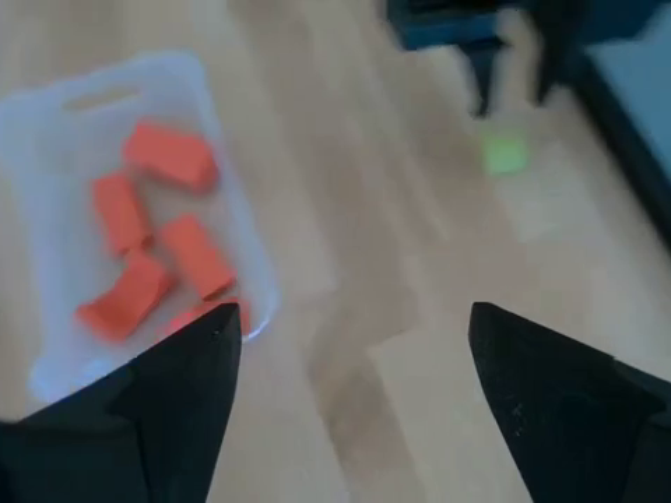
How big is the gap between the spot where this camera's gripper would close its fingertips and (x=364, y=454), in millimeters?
232

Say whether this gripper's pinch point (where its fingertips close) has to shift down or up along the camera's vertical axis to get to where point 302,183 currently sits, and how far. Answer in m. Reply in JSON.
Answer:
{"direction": "up", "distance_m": 0.072}

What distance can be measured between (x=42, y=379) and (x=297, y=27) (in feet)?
1.14

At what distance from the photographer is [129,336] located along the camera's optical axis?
31.3 centimetres

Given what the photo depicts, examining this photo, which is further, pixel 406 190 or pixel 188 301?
pixel 406 190

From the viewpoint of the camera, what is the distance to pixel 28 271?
0.33 metres

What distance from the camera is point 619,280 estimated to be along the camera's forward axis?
349 millimetres

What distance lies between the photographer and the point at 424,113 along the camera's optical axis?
14.86 inches

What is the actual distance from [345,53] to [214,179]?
159 mm

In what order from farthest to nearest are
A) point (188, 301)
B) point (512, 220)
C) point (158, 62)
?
1. point (512, 220)
2. point (188, 301)
3. point (158, 62)

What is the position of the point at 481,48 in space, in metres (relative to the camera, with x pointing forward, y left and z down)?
(0.271, -0.087, -0.121)

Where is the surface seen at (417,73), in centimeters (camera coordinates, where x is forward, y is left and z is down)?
(38.7, -6.9, -15.2)

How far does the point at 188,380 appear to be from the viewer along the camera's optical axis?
6.9cm

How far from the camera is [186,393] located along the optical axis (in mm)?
69

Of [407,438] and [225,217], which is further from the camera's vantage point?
[225,217]

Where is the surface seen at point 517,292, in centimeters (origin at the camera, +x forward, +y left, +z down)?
(34.3, -13.6, 3.1)

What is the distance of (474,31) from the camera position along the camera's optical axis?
0.866 feet

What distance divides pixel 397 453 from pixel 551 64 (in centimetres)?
28.3

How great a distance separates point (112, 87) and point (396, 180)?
0.710 feet

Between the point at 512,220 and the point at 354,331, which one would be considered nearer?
the point at 354,331

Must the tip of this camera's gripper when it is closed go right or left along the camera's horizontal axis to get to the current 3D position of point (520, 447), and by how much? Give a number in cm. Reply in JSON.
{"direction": "right", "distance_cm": 3.0}

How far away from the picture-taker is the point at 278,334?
12.81 inches

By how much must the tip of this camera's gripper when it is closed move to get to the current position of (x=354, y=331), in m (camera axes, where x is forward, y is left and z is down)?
(0.219, -0.008, 0.040)

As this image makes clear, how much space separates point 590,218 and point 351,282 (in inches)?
7.70

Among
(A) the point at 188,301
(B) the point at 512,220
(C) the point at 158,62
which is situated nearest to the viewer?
(C) the point at 158,62

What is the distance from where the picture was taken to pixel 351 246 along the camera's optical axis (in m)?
0.34

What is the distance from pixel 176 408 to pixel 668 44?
50.7 centimetres
